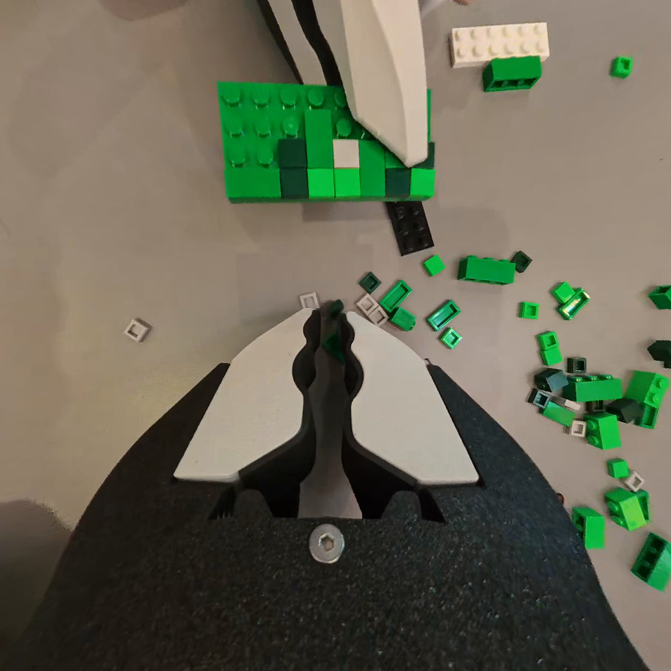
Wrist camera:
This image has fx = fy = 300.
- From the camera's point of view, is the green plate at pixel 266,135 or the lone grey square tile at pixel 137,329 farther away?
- The lone grey square tile is deeper.
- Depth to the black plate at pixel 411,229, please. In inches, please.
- It's 5.8 inches away.
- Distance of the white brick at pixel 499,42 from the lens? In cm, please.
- It's about 14.7 centimetres away.
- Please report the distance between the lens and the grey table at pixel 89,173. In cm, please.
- About 13.6 centimetres from the camera.
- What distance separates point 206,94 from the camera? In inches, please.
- 5.5 inches, roughly.
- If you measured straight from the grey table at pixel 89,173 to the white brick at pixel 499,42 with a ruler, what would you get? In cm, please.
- Best guess: 20.5 centimetres.
